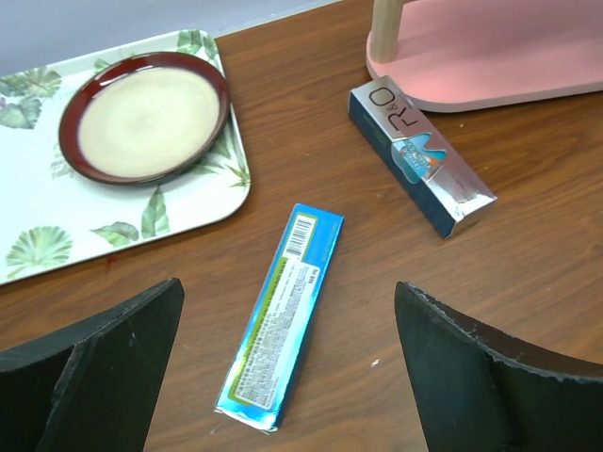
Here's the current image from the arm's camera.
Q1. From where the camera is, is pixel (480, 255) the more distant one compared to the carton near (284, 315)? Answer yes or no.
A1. yes

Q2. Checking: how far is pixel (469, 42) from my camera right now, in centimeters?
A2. Pixel (469, 42) sits about 43cm away.

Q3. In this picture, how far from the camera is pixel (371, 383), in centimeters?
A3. It's about 31cm away.

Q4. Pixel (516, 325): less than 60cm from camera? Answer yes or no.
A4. yes

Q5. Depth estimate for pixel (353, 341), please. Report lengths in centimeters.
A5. The camera is 33cm from pixel (353, 341).

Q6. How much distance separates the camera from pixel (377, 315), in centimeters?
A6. The depth is 34cm.

